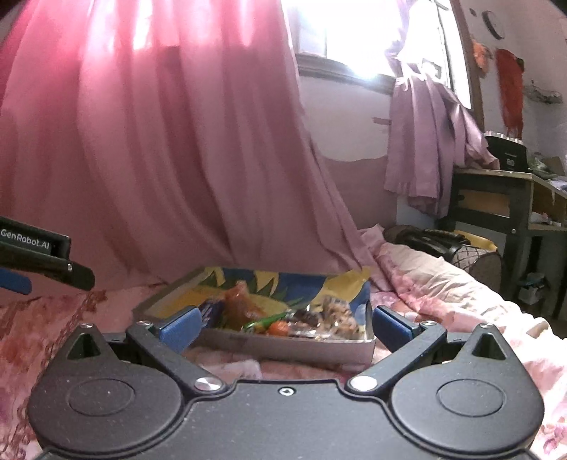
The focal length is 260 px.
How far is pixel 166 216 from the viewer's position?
0.56 m

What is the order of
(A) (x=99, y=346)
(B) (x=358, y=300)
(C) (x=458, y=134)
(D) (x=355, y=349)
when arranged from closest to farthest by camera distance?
1. (A) (x=99, y=346)
2. (D) (x=355, y=349)
3. (B) (x=358, y=300)
4. (C) (x=458, y=134)

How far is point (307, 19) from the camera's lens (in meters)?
0.63

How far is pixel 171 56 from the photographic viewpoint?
49.8cm

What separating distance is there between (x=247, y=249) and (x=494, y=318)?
1.794ft

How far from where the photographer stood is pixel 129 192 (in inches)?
19.59

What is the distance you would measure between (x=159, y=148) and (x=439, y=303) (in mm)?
641

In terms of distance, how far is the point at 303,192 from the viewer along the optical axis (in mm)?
612

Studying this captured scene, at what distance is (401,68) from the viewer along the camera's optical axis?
739 mm

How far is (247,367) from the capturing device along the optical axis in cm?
26.3

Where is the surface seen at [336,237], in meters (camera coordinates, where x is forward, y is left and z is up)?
(0.620, -0.119, 0.015)

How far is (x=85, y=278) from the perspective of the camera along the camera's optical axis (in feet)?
0.53

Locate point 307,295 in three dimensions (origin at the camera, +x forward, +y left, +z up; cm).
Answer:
(50.9, -4.3, -10.1)

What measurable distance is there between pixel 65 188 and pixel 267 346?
602 mm

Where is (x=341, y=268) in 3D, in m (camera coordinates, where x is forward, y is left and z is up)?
(0.581, -0.123, -0.054)

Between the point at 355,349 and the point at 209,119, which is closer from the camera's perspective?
the point at 355,349

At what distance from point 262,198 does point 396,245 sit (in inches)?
13.50

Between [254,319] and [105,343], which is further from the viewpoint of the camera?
[254,319]

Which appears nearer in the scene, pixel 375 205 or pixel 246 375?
pixel 246 375

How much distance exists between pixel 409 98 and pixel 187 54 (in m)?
0.67

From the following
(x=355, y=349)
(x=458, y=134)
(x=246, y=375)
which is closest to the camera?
(x=246, y=375)

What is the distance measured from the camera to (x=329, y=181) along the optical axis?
596 millimetres

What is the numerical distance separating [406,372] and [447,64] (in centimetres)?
136.6
